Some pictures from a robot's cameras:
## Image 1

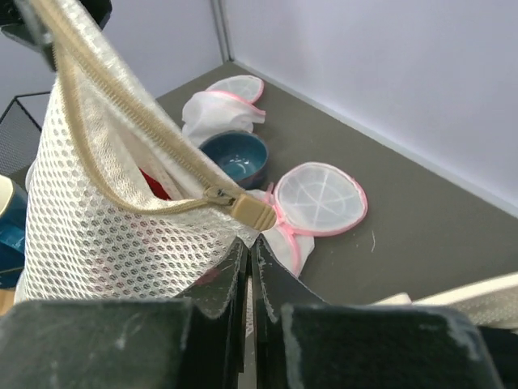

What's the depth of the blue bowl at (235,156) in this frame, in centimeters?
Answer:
64.5 centimetres
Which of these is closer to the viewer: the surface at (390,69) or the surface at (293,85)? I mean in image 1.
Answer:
The surface at (390,69)
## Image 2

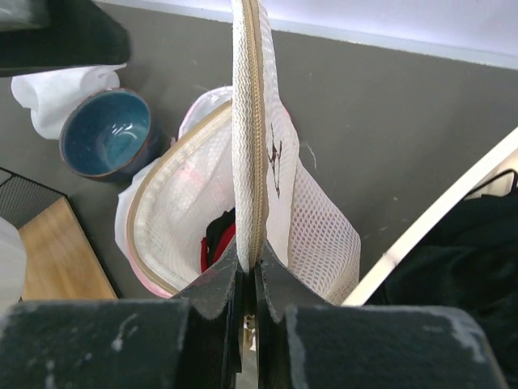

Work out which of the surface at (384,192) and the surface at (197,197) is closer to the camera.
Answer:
The surface at (197,197)
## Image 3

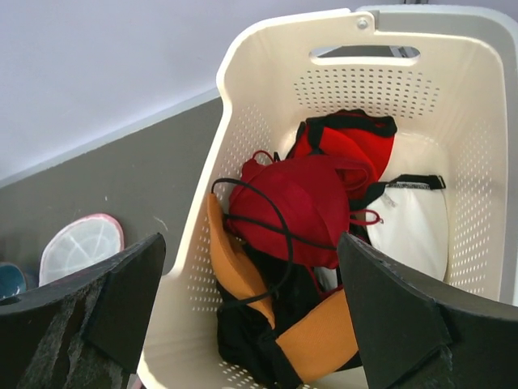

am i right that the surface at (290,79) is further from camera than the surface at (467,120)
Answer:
Yes
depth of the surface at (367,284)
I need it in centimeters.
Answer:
11.1 centimetres
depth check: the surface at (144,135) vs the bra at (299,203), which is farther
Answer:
The surface at (144,135)
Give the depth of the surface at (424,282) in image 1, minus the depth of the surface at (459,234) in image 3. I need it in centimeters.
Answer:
12.8 centimetres
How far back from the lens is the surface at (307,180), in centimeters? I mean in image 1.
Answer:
58.7 centimetres
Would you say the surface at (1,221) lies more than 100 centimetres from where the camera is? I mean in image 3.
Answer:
No
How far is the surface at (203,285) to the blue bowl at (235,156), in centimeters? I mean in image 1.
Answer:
56.8 centimetres
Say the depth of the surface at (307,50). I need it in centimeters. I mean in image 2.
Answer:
49.7 centimetres
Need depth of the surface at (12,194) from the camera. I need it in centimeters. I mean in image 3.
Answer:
66.2 centimetres
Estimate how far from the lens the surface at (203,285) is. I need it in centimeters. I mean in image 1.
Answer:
8.8 centimetres
